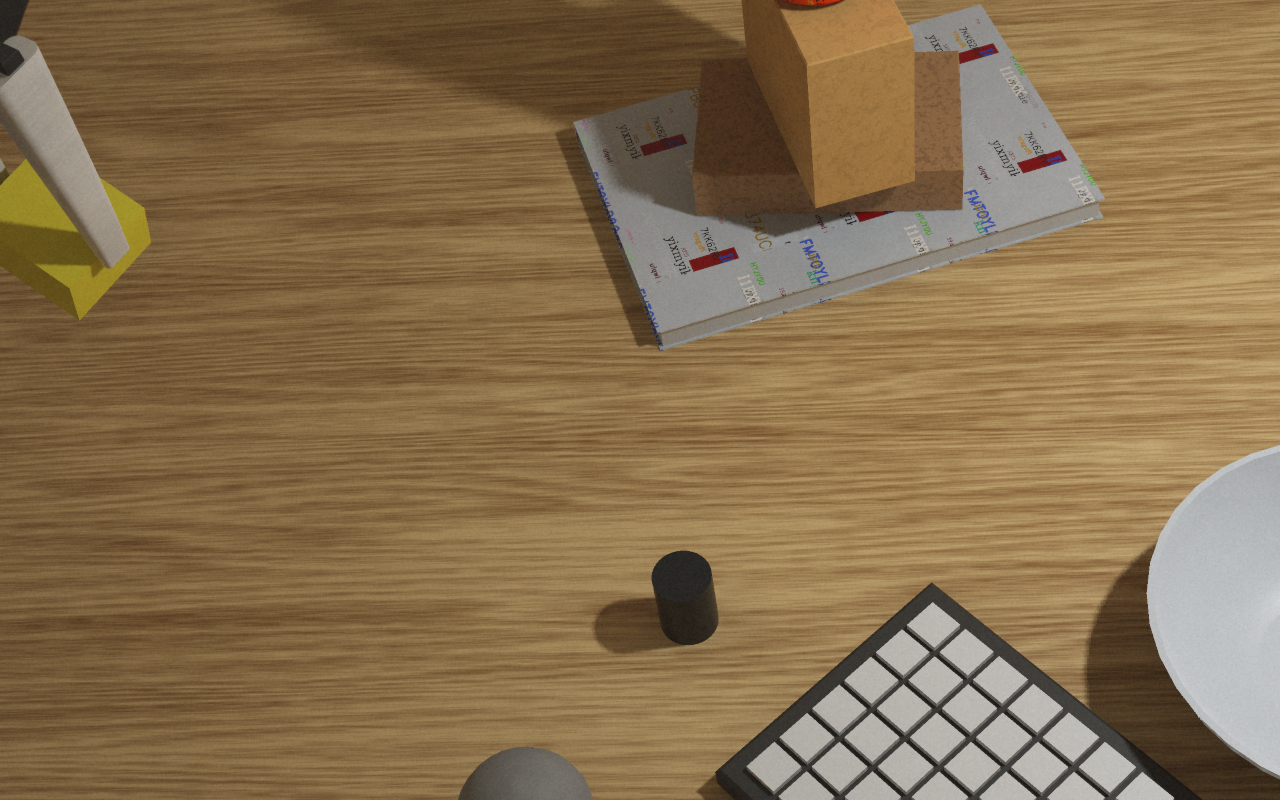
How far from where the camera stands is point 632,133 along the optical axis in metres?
1.034

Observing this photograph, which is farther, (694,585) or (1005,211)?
(1005,211)

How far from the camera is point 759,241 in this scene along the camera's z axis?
3.198ft

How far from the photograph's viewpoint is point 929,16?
1.085 meters

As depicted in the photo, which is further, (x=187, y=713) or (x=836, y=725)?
(x=187, y=713)

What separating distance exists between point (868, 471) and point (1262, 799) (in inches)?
8.99

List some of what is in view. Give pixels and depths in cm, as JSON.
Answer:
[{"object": "box", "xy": [837, 91], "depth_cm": 88.7}, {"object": "block", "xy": [58, 244], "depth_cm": 76.4}]

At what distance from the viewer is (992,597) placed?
847 mm

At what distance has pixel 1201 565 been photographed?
0.816m

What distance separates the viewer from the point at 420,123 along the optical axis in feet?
3.541

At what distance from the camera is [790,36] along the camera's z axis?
88.7 centimetres

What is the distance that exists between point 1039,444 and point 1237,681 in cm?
14.8

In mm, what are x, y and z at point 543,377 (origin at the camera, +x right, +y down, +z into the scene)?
(-48, -11, 955)

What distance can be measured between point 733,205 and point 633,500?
17.4cm

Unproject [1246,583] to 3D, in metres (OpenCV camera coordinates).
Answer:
(0.261, 0.079, 0.825)

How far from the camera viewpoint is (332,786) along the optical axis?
827mm

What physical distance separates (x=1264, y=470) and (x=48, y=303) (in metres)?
0.624

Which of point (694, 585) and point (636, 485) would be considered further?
point (636, 485)
